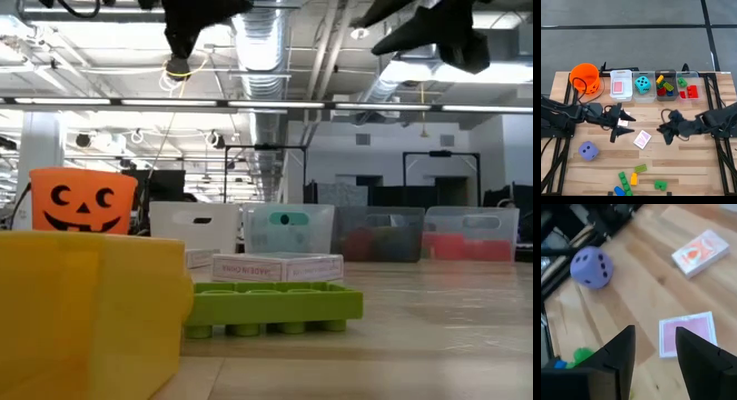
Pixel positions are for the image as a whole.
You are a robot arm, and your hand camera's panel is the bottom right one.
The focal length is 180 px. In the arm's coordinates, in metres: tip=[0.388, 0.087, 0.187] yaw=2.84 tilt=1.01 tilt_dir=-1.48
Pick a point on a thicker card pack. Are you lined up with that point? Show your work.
Thicker card pack: at (700, 252)
Where the gripper would land if it went straight down: (717, 377)
Gap right in the picture ≈ 0.020 m, ignoring height (the point only appears left of the landing spot because of the viewpoint)
Gap up in the picture ≈ 0.222 m
Picture right, in the arm's axes = (cos(yaw), sin(yaw)) = (cos(2.84), sin(2.84)) = (-0.955, 0.297)
Picture up, in the arm's axes = (-sin(yaw), cos(yaw)) = (-0.297, -0.955)
Move = gap right × picture right + gap up × picture up = 0.020 × (-0.955, 0.297) + 0.222 × (-0.297, -0.955) = (-0.085, -0.206) m
New position = tip + move = (0.388, 0.087) + (-0.085, -0.206) = (0.303, -0.119) m
Distance to move = √((-0.085)² + (-0.206)²) = 0.223 m
Lined up (within 0.02 m)? 0.223 ≥ 0.02, so no
